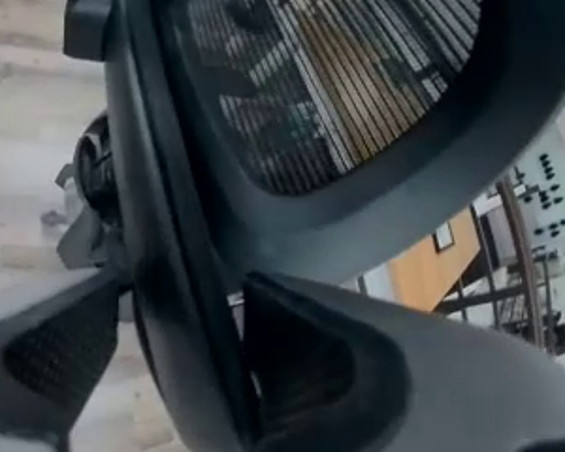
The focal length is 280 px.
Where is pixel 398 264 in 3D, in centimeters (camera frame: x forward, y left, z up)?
(74.7, -28.4, -10.1)

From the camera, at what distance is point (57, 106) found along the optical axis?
86.3cm

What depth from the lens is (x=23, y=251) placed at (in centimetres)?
73.6

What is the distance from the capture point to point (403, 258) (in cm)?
77.6

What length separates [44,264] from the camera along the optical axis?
784 millimetres

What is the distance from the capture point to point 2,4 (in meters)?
0.64

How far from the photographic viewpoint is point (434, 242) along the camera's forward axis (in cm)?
94.5

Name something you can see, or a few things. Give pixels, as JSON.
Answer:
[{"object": "backrest", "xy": [345, 34]}]

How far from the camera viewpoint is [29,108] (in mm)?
773

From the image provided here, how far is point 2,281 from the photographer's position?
675mm
